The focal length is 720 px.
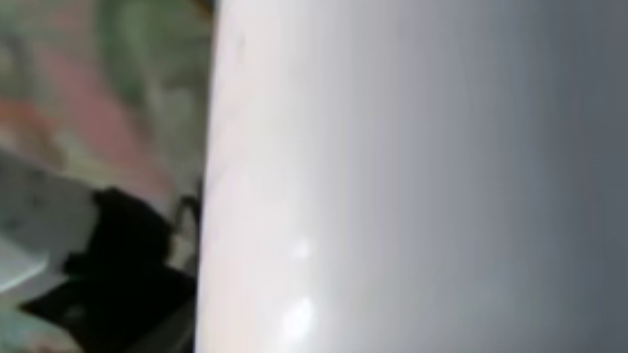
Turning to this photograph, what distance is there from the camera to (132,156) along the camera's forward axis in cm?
117.7

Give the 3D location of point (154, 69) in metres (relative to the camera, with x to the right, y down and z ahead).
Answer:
(-0.230, -0.161, 1.118)

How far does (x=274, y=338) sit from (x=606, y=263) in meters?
0.034

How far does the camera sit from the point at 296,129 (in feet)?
0.270

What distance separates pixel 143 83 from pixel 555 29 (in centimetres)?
109.0

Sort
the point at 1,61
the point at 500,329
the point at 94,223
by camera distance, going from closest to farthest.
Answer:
the point at 500,329
the point at 94,223
the point at 1,61

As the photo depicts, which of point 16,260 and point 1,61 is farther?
point 1,61

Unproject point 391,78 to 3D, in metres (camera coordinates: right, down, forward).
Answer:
(0.009, -0.011, 0.078)

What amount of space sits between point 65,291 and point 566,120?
44.3cm

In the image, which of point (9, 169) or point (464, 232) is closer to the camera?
point (464, 232)

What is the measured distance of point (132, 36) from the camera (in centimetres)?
109.1

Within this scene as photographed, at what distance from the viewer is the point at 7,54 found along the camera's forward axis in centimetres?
108.7

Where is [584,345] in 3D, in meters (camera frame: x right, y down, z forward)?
(0.026, 0.016, 0.068)

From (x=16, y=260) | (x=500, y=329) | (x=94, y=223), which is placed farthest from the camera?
(x=94, y=223)

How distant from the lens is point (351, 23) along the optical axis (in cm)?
8.3

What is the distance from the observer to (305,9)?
0.087 metres

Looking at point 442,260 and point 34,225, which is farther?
point 34,225

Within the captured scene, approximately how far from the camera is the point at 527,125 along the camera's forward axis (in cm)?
7.4

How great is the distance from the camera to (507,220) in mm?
71

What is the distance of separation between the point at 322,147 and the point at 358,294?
16mm

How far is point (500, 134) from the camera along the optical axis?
0.073 metres
